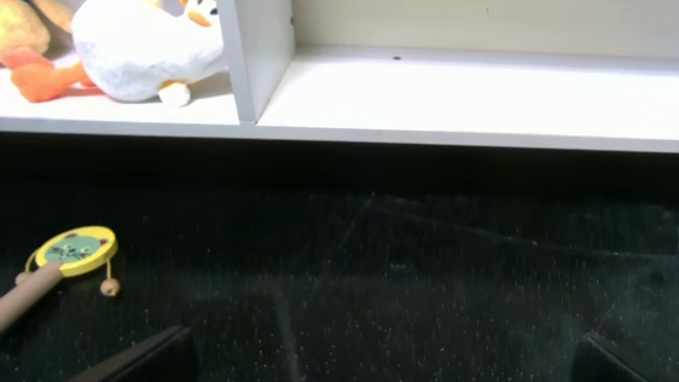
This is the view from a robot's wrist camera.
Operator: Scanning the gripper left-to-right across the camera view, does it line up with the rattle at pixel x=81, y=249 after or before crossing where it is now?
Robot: before
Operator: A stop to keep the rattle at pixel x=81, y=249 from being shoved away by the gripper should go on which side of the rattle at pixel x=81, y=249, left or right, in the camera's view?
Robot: left
